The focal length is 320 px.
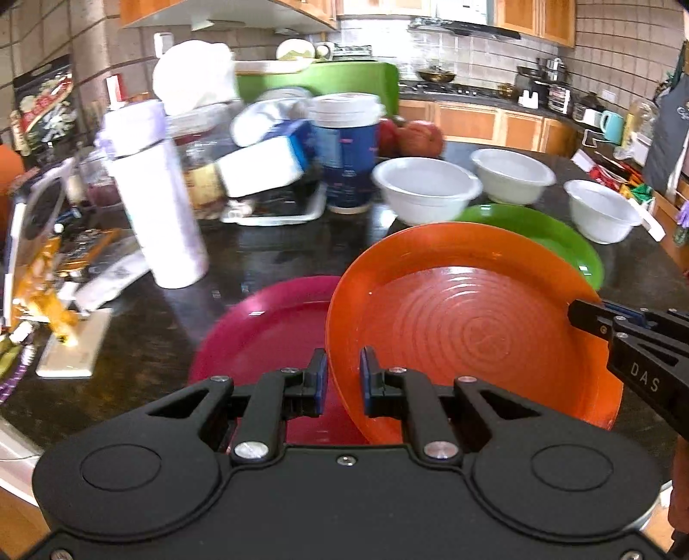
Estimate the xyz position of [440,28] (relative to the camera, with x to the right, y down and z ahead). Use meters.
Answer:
(0.801, -2.174, 2.043)

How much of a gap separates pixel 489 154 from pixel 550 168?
253mm

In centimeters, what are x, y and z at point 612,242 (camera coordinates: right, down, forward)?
(37.0, -5.4, 33.2)

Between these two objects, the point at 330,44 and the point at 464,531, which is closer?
the point at 464,531

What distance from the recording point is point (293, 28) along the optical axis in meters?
1.626

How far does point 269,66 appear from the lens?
1.794 feet

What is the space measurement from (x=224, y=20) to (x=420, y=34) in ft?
7.117

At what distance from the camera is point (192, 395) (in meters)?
0.081

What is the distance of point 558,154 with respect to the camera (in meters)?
2.272

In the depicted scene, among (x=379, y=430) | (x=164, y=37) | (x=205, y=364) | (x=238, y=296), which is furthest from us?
(x=164, y=37)

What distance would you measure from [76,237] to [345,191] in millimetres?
418

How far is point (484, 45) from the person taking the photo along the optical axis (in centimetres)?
219.9

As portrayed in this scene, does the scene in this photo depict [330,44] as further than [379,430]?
Yes

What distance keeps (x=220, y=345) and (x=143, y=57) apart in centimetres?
90.3

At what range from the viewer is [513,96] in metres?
2.357

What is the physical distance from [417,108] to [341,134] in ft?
7.625

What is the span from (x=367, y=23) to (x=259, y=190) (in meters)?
2.885

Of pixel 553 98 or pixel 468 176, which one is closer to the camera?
pixel 468 176

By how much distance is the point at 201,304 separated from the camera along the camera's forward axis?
0.294m

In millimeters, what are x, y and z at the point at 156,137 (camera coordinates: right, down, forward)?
(-169, -128, 228)

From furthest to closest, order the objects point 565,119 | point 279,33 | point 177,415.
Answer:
point 565,119
point 279,33
point 177,415

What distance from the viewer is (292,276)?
1.055ft

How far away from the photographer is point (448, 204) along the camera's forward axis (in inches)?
12.88
